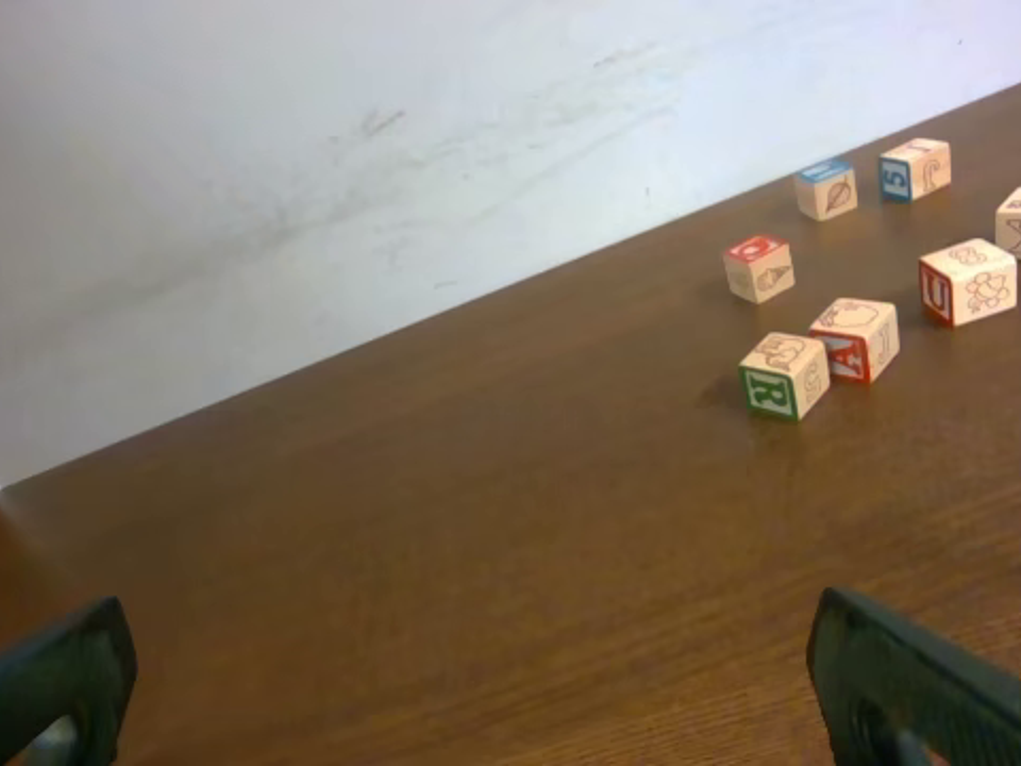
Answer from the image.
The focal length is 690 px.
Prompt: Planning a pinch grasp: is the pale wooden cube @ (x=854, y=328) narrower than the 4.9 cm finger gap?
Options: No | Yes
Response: Yes

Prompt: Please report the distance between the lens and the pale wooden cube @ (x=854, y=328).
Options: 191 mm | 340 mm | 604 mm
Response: 340 mm

